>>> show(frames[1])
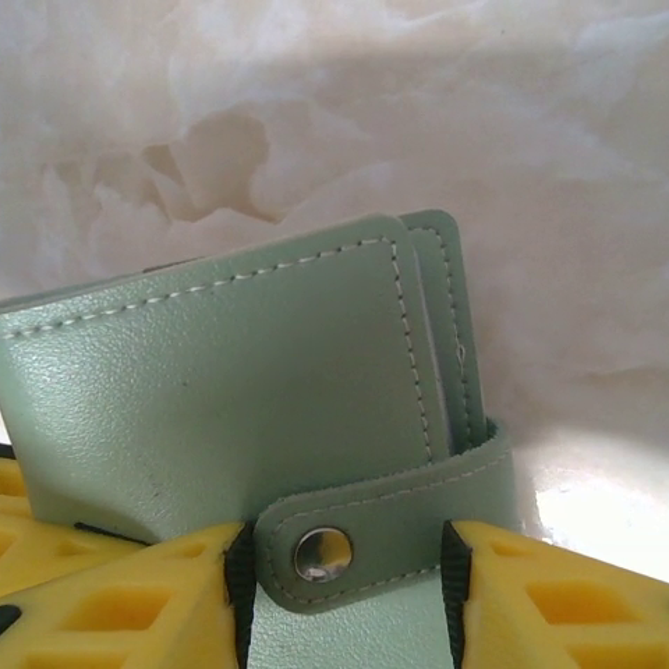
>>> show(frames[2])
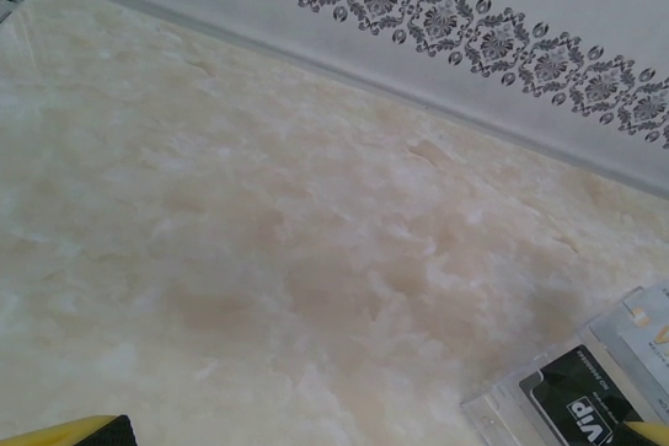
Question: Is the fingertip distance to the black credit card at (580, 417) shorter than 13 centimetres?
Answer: Nope

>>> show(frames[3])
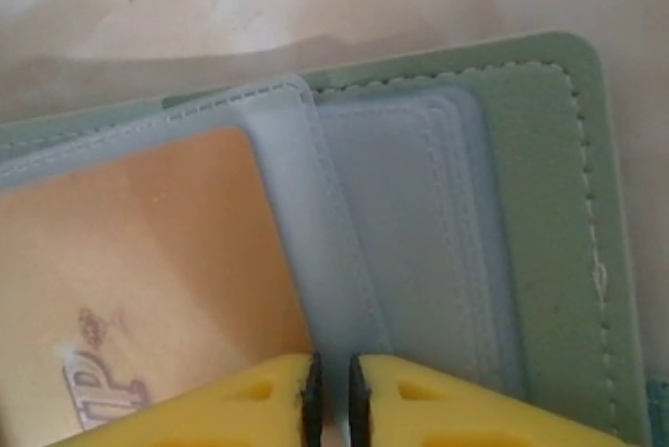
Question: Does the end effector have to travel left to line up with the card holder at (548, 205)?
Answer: Nope

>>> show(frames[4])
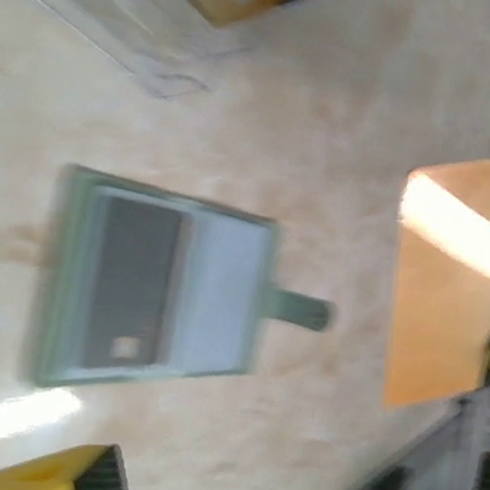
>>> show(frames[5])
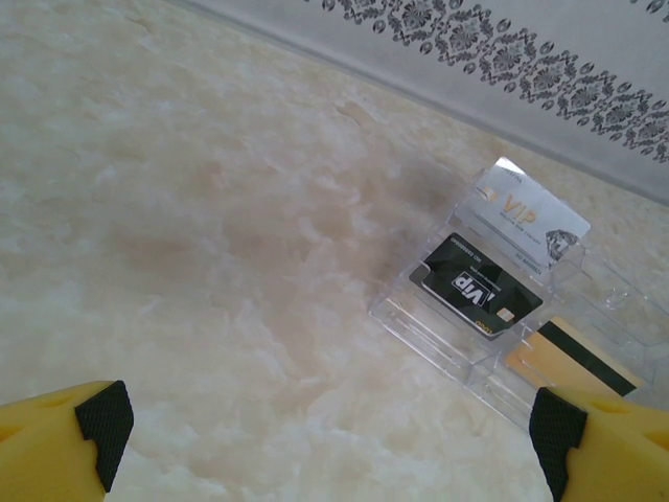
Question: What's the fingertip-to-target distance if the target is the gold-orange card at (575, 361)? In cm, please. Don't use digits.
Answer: Twenty-nine centimetres

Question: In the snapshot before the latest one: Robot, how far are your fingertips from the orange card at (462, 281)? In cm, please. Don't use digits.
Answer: Eight centimetres

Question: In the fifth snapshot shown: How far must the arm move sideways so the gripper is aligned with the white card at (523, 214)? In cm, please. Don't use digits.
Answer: Fifteen centimetres to the right

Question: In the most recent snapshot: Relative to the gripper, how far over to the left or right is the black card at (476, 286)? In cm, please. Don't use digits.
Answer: Eleven centimetres to the right

